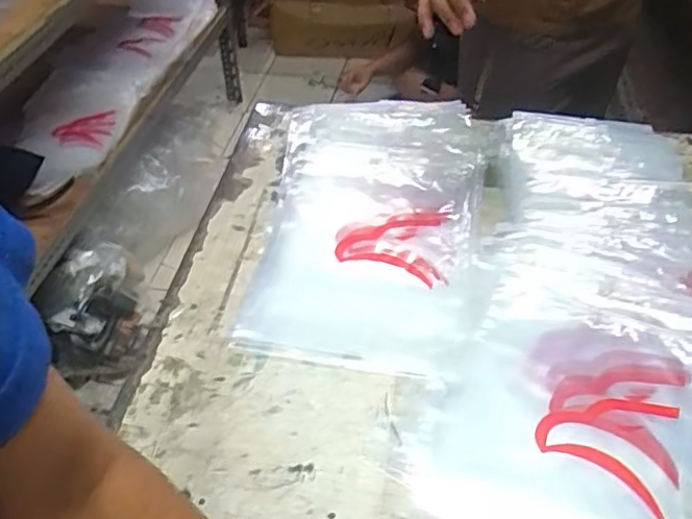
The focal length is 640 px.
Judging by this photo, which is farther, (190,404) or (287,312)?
(287,312)

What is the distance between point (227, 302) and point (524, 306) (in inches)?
11.72

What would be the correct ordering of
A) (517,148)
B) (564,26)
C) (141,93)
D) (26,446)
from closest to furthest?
(26,446), (517,148), (564,26), (141,93)

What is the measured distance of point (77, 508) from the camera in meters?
0.322

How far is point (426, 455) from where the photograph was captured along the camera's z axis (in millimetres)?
543

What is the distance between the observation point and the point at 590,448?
537 mm

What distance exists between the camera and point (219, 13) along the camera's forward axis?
75.19 inches

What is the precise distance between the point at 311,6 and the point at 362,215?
1.690 meters

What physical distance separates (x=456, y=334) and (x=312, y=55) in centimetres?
216.5

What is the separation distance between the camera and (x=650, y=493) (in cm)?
51.3

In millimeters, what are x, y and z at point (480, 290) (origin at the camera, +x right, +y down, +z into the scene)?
(139, 31, 658)

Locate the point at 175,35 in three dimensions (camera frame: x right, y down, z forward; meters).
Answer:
(-0.454, -0.598, 1.725)

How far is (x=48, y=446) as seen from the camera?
1.046 feet

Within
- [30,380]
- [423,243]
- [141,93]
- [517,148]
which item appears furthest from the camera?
[141,93]

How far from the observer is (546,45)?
1003 mm

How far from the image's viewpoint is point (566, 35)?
98.8 cm

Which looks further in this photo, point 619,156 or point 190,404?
point 619,156

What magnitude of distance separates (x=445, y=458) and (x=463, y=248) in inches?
9.58

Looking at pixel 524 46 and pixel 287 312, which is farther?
pixel 524 46

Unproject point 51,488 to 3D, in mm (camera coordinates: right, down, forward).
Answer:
(-142, 110, 319)

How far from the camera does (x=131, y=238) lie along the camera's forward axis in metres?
1.750

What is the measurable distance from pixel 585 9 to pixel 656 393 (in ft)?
2.138

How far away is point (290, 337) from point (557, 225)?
327mm
